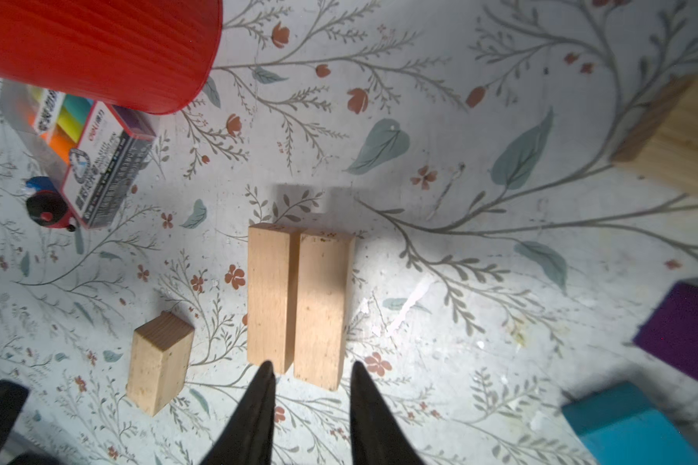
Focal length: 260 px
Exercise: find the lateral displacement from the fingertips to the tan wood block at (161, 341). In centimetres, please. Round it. Left by 11 cm
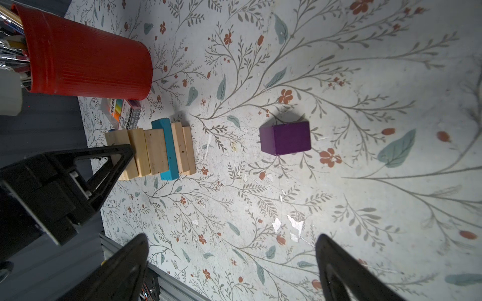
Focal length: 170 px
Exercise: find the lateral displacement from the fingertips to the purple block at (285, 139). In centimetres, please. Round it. Right by 6 cm
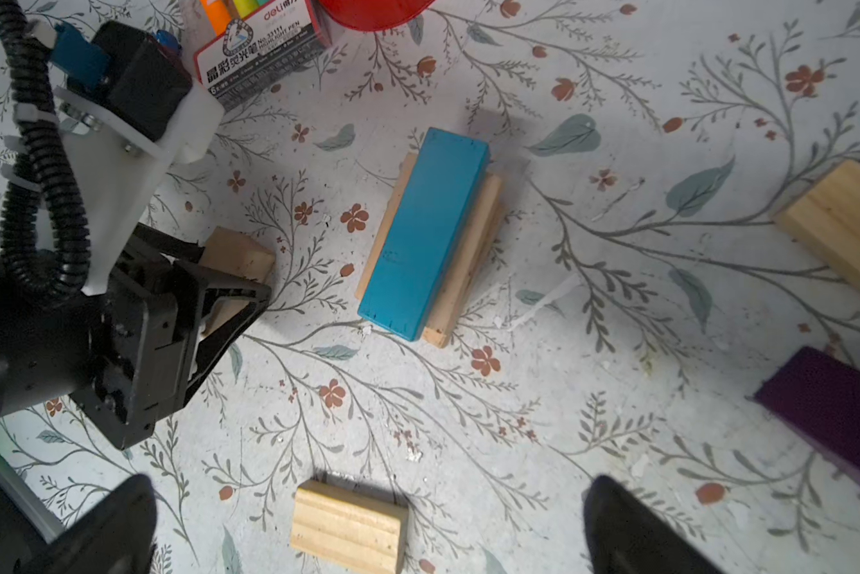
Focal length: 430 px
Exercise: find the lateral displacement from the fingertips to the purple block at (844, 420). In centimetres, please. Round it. Right by 17 cm
